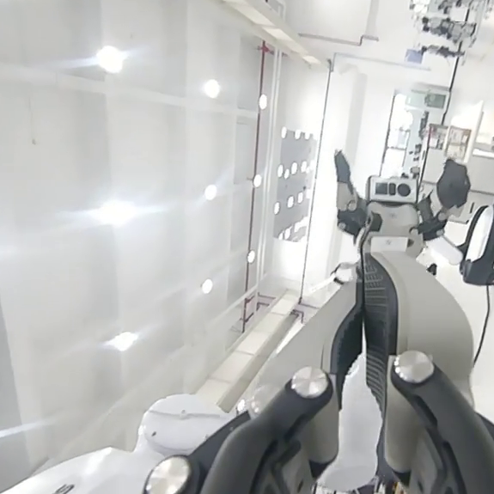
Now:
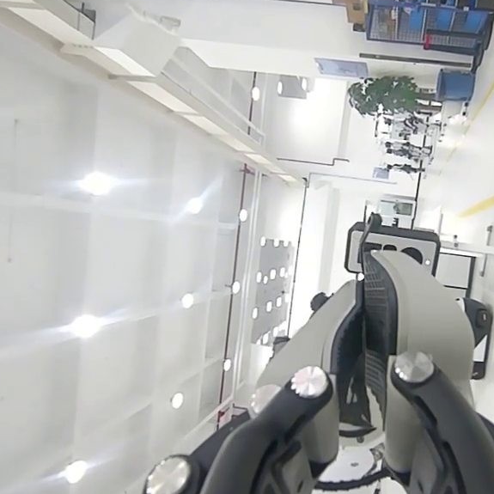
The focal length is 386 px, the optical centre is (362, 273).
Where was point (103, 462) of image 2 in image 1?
[147, 335]
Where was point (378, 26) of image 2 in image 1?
out of view
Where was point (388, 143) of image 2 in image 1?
[425, 19]
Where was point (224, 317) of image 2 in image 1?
[247, 210]
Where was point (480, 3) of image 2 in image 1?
out of view
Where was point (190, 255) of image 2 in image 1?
[210, 145]
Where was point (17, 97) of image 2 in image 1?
out of view
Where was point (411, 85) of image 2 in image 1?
out of view
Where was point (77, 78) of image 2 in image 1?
out of view
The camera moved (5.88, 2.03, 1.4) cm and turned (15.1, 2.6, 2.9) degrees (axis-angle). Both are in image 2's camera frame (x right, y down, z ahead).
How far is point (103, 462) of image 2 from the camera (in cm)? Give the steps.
In image 1: (147, 335)
Lens distortion: small
With the camera's turn undone = (147, 335) rotated by (-15.1, -2.6, -2.9) degrees = (109, 463)
Parallax in x = 109 − 103 = 6 px, too small to triangulate
Depth by eye ≈ 517.6 cm
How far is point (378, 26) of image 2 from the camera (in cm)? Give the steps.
In image 1: out of view, so can't triangulate
Depth by eye ≈ 456.7 cm
